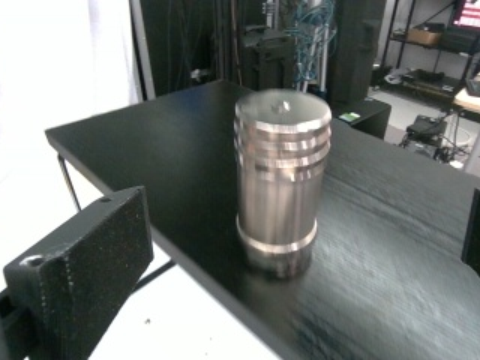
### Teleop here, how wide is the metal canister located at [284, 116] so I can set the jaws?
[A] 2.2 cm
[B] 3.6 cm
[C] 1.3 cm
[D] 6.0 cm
B

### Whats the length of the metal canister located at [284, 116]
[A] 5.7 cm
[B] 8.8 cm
B

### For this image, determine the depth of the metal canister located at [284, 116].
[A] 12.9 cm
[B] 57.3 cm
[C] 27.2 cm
A

